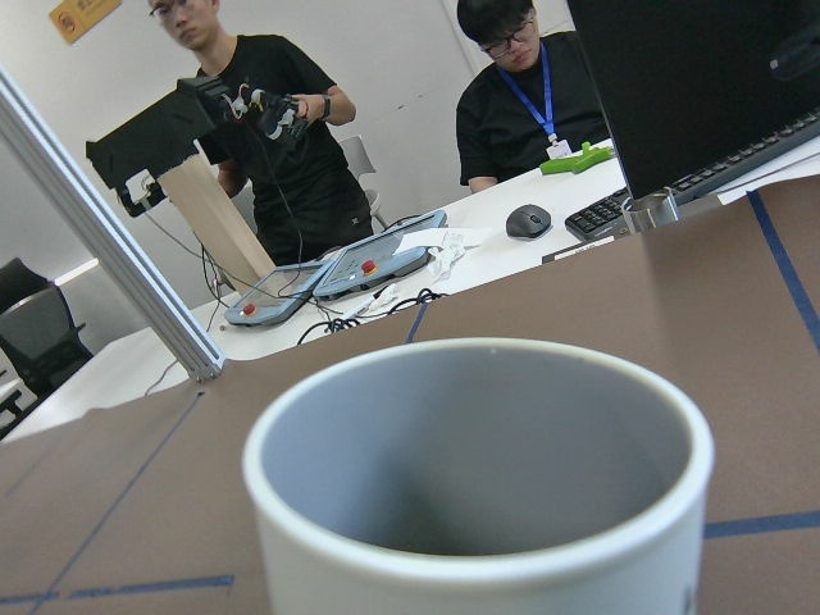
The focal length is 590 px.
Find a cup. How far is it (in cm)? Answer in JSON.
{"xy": [479, 474], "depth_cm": 15.0}
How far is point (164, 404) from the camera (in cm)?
98.7
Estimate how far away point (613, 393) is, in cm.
13.1
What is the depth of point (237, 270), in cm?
163.3
